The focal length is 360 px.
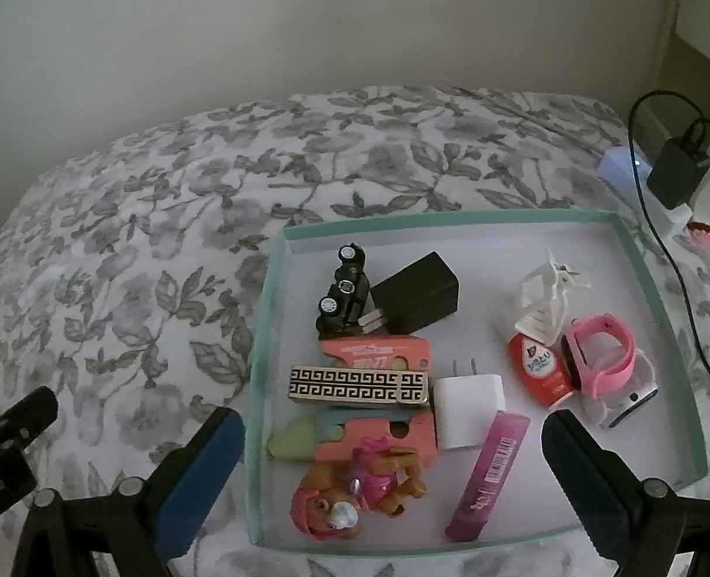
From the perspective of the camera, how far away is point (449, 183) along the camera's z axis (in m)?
0.33

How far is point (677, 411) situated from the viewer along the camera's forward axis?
0.544 ft

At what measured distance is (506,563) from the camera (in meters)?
0.15

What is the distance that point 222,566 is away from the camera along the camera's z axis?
0.564 feet

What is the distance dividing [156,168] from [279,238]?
0.32m

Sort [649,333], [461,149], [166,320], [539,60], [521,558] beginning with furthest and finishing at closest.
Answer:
[539,60]
[461,149]
[166,320]
[649,333]
[521,558]

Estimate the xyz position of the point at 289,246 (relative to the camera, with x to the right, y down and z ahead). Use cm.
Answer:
(-5.5, -3.5, 29.5)

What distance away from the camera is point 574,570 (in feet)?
0.45

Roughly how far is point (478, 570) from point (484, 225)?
0.25 m

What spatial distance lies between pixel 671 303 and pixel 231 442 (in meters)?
0.34

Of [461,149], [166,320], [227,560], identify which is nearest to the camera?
[227,560]

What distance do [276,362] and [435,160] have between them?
0.818 ft

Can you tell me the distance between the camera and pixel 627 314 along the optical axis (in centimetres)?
22.3

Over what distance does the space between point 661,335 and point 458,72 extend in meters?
0.47

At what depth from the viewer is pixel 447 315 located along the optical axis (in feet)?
0.82

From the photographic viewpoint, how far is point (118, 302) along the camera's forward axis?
0.32 meters

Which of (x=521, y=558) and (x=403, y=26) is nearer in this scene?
(x=521, y=558)

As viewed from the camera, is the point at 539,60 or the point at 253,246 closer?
the point at 253,246

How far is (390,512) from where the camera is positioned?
161mm

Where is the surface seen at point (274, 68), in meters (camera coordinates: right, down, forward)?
(-0.138, -0.356, 0.494)

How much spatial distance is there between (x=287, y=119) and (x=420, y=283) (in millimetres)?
352

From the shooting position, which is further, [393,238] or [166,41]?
[166,41]

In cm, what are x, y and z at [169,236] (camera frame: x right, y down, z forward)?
(-20.3, -5.8, 35.5)
